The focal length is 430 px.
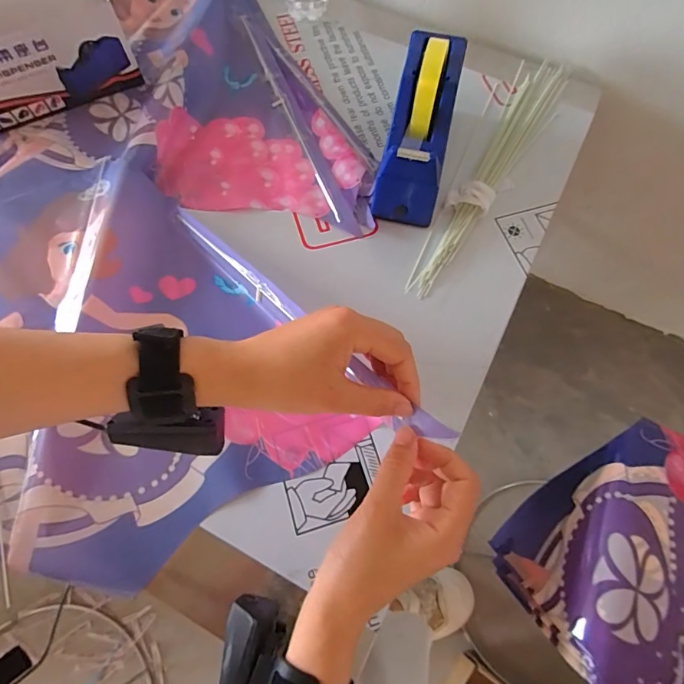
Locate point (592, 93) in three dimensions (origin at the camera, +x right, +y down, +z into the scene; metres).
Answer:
(0.349, -0.347, 0.602)

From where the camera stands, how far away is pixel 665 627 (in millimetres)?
382

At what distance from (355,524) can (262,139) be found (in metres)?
0.490

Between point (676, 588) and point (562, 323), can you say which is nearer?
point (676, 588)

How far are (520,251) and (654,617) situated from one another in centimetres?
37.6

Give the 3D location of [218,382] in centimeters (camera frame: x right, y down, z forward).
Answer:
(-7.2, 2.4, 25.2)

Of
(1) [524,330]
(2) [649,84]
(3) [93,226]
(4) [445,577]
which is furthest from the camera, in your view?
(1) [524,330]

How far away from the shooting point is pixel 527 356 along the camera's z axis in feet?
3.100

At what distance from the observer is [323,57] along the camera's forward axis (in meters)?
0.620

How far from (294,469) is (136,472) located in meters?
0.145

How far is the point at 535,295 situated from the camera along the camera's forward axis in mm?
987

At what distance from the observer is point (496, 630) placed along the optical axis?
73.6cm

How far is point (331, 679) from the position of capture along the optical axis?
24.1 cm

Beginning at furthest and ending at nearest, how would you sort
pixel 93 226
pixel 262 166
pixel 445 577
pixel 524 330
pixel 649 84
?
pixel 524 330
pixel 445 577
pixel 649 84
pixel 262 166
pixel 93 226

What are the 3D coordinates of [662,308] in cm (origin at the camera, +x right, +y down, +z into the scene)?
(72.0, -7.5, 96.9)

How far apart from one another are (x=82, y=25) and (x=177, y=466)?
1.674 feet

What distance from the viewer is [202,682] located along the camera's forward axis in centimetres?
72.8

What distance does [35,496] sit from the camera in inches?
14.92

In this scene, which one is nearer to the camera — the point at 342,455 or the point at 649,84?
the point at 342,455

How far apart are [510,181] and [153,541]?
1.808 ft

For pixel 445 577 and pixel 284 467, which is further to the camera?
pixel 445 577

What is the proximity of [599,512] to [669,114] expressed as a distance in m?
0.578

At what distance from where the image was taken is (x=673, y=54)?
0.581 m
